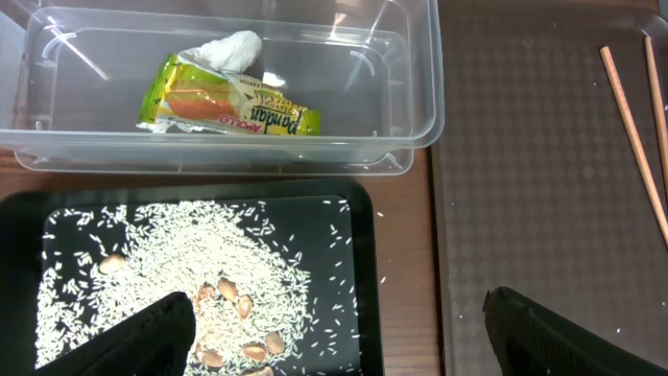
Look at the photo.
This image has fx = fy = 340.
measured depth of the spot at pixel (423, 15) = 23.2 cm.
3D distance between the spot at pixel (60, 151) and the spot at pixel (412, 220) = 28.7 cm.
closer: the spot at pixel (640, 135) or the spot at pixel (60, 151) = The spot at pixel (60, 151).
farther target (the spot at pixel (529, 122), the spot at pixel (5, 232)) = The spot at pixel (529, 122).
